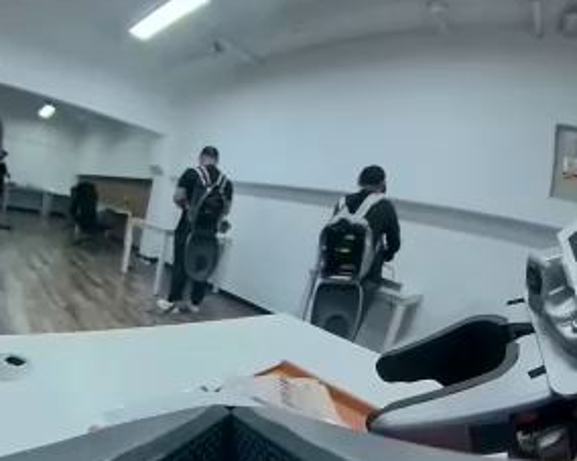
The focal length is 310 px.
Taking depth into account, point column 303, row 260 and point column 51, row 100 are 375 cm apart.
The distance from the camera to point column 303, row 260 comes out to 315 cm.
Measured from the camera, point column 378, row 59 is 282 cm away.
The distance from the camera to point column 216, row 297 is 352 cm.
Point column 378, row 59 and point column 96, row 37 sit about 347 cm from each other.
Judging by eye, point column 96, row 37 is 323 cm from the camera.
From the lens, point column 51, row 100 is about 312 cm away.
